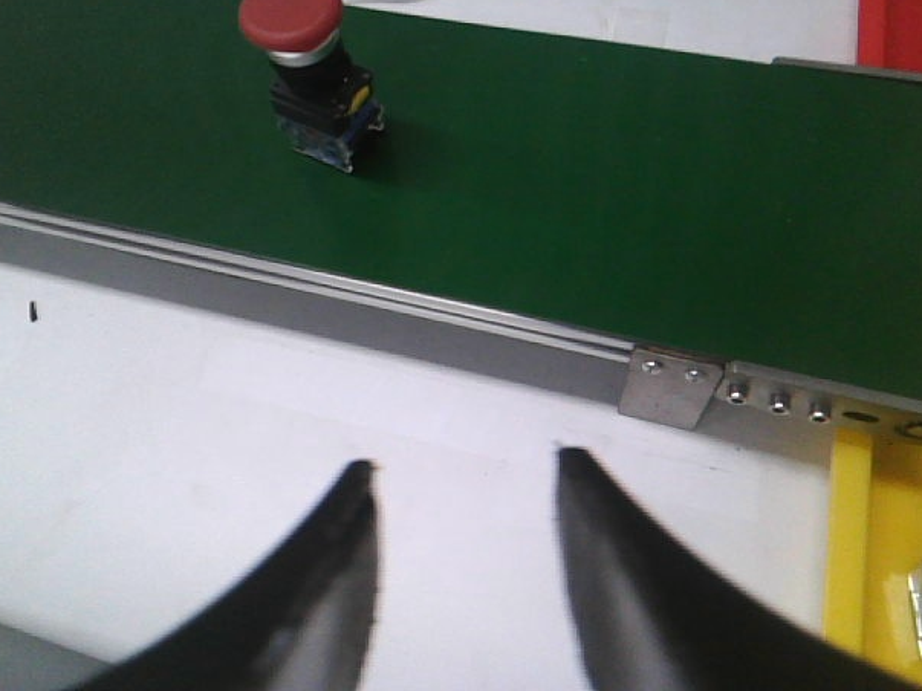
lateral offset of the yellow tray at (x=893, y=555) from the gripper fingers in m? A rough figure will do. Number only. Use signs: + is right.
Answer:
0.17
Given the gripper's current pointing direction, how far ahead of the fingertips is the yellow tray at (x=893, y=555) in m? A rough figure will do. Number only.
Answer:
0.15
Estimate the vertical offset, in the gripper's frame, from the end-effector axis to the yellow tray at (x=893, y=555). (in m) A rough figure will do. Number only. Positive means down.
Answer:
0.13
